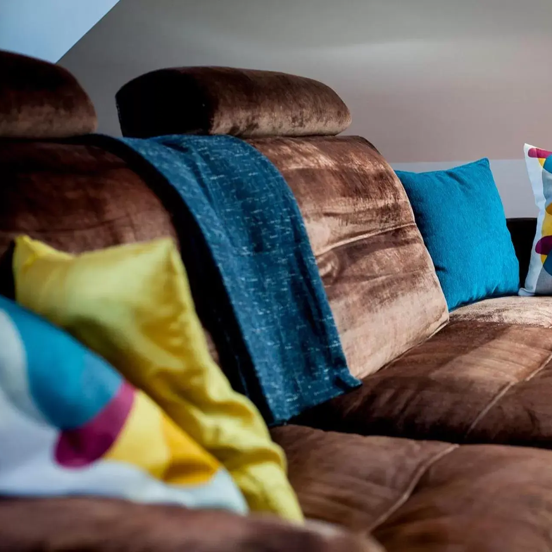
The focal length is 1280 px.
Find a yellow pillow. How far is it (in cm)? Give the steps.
Location: (158, 350)
Edge pixels: (26, 236), (302, 519)
Apparent size = sqrt((302 - 26)^2 + (519 - 236)^2) = 395 px
True size ≈ 51.8 cm
Depth = focal length * true size / apparent size = 1280 * 51.8 / 395 = 167.9 cm
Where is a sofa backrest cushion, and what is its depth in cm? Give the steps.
Location: (323, 194)
Edge pixels: (199, 67), (437, 327)
Apparent size = sqrt((437 - 199)^2 + (327 - 67)^2) = 352 px
True size ≈ 69.5 cm
Depth = focal length * true size / apparent size = 1280 * 69.5 / 352 = 252.7 cm
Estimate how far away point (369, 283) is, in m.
2.513
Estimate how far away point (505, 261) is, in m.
3.214
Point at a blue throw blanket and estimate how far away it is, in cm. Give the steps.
Location: (247, 267)
Edge pixels: (180, 136), (316, 404)
Apparent size = sqrt((316 - 180)^2 + (404 - 136)^2) = 301 px
True size ≈ 52.1 cm
Depth = focal length * true size / apparent size = 1280 * 52.1 / 301 = 221.6 cm
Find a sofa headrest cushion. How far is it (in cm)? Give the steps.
Location: (230, 103)
Edge pixels: (117, 100), (349, 110)
Apparent size = sqrt((349 - 117)^2 + (110 - 100)^2) = 232 px
True size ≈ 44.1 cm
Depth = focal length * true size / apparent size = 1280 * 44.1 / 232 = 243.3 cm
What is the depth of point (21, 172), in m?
1.940
